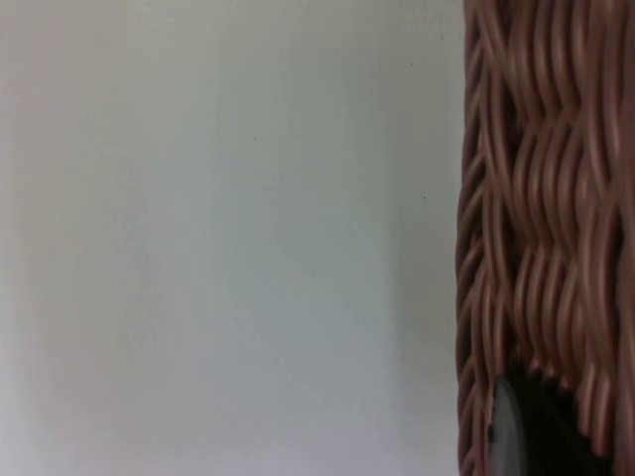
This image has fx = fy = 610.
Which is closer: point column 279, row 288, point column 10, row 444? Answer: I'd say point column 10, row 444.
Estimate the distance from the camera to point column 129, row 320. Round it. Answer: Depth: 26 centimeters.
Find the depth of point column 291, row 64. Round it. Answer: It's about 29 centimeters away.
